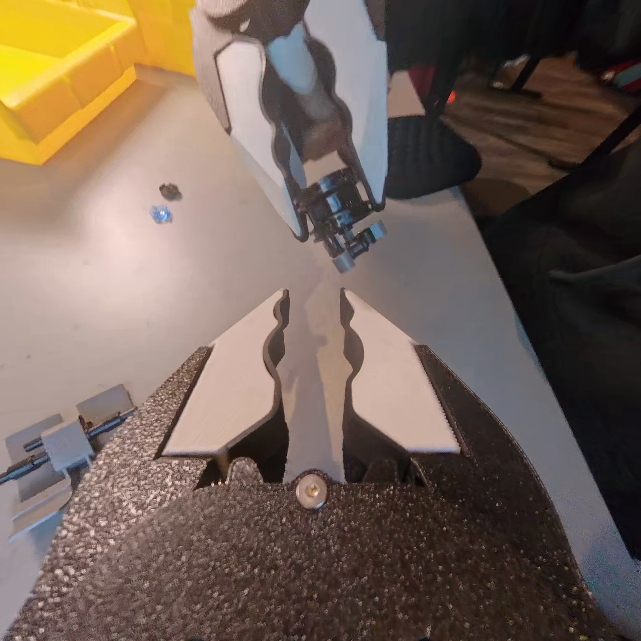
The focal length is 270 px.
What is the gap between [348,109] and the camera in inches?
4.47

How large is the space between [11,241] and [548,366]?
42.3 centimetres

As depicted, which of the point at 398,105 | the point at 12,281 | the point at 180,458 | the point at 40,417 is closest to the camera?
the point at 180,458

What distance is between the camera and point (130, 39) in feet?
0.926

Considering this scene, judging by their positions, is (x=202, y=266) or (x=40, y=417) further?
(x=202, y=266)

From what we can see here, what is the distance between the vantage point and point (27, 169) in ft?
0.772

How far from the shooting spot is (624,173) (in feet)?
0.649

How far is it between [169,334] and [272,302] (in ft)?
0.353

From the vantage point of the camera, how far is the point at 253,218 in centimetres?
25.3

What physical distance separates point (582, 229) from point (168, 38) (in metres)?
0.478

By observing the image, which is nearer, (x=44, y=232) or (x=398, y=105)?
(x=44, y=232)

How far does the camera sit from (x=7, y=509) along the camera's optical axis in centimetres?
13.1

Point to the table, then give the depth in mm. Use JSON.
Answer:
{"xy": [103, 294], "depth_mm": 192}

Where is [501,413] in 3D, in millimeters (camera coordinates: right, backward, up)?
(133, -199, -68)

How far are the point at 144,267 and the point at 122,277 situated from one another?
0.053ft

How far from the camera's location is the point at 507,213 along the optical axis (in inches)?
12.11

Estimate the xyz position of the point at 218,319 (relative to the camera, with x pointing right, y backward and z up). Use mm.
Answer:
(-75, -198, 0)

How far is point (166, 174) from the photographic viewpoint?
0.261 metres
